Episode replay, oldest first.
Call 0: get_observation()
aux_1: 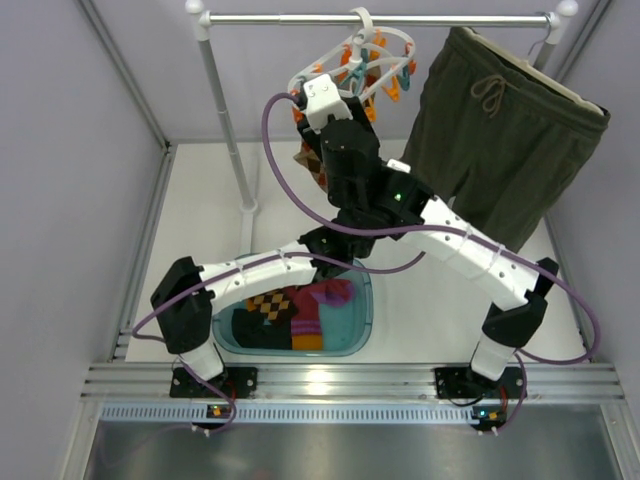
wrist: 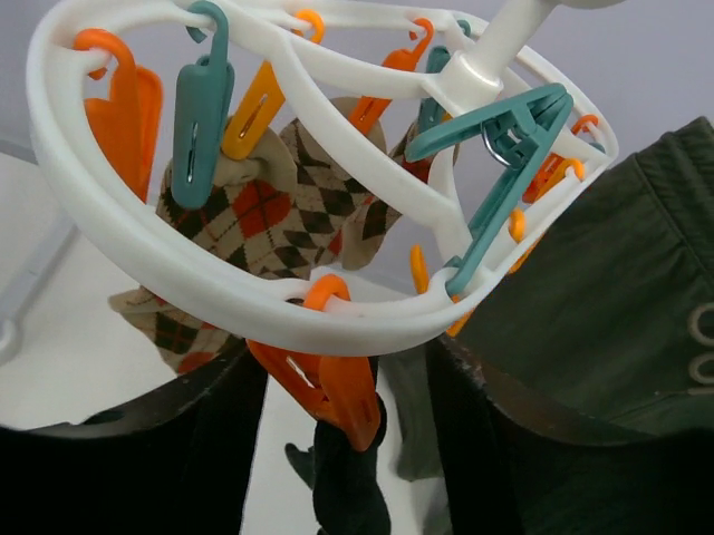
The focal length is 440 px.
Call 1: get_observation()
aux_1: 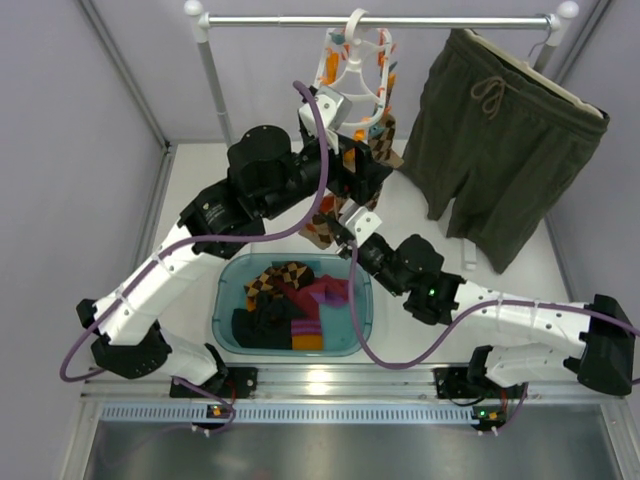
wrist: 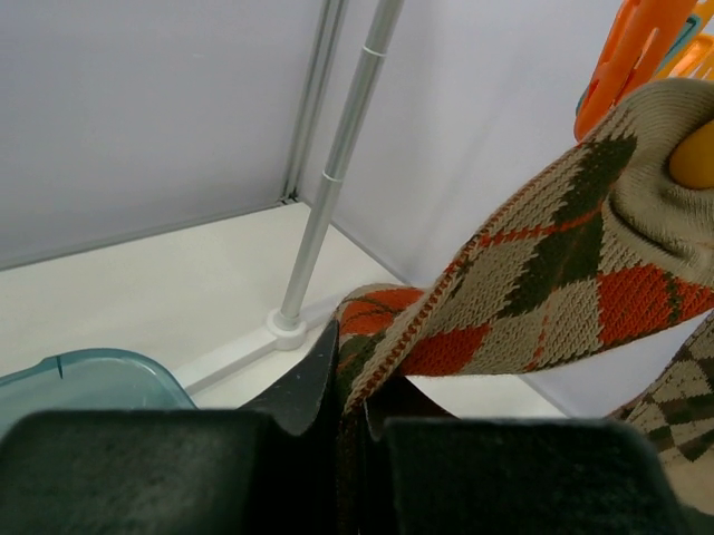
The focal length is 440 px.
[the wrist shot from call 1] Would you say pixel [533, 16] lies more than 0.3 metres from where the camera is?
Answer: yes
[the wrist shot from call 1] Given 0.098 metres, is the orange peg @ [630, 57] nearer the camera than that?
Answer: no
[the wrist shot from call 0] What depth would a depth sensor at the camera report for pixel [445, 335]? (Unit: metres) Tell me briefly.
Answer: About 0.130 metres from the camera.
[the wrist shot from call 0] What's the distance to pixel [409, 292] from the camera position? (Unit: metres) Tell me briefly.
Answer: About 0.785 metres from the camera.
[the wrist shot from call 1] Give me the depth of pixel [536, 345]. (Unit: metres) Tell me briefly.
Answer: Looks like 0.108 metres.
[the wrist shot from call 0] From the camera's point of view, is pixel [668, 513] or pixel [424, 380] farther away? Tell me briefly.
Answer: Pixel [424, 380], I'd say.
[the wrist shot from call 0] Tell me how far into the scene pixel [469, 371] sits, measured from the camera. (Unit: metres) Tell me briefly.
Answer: Somewhere near 0.101 metres.
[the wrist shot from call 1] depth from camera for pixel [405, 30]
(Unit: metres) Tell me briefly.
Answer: Somewhere near 0.684 metres.
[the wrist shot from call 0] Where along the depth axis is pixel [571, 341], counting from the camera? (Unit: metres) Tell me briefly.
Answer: About 0.389 metres from the camera.
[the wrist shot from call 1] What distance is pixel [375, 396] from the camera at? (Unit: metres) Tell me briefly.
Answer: 0.087 metres.
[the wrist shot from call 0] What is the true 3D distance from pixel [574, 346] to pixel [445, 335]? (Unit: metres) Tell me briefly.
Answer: Straight line: 0.310 metres.
